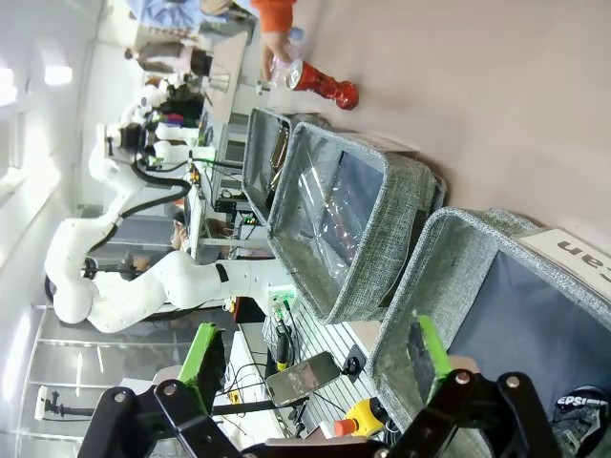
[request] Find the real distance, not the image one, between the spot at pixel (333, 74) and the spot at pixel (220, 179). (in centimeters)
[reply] roughly 191.2 centimeters
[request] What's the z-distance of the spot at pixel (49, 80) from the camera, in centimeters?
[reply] Its depth is about 286.4 centimeters.
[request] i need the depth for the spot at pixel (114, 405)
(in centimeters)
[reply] About 8.2 centimeters.
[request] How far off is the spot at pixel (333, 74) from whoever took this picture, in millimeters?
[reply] 642 millimeters or so.
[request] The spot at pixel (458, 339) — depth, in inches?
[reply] Roughly 13.9 inches from the viewpoint.
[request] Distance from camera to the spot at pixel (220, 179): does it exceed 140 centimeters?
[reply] yes
